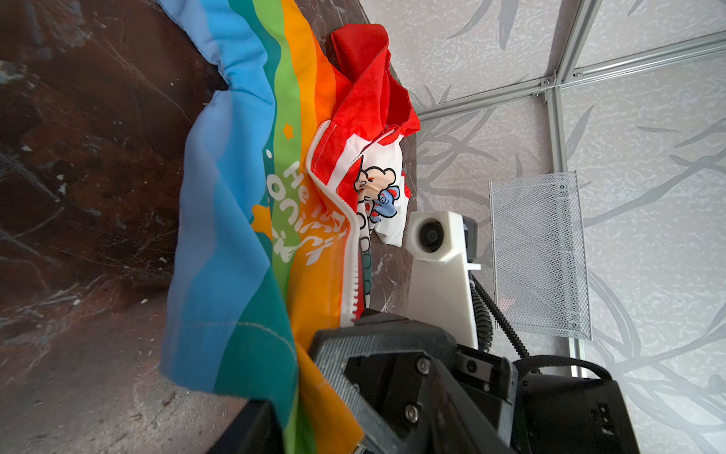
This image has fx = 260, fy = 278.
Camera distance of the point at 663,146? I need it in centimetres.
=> Depth: 61.2cm.
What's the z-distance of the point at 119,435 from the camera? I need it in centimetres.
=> Roughly 15.0cm from the viewpoint.
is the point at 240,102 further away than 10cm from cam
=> yes
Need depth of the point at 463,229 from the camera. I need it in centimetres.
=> The point at 463,229 sits about 17.1cm away.
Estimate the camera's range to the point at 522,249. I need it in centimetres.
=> That's 69.9cm.
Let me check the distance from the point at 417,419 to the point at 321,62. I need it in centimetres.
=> Approximately 32.9cm.
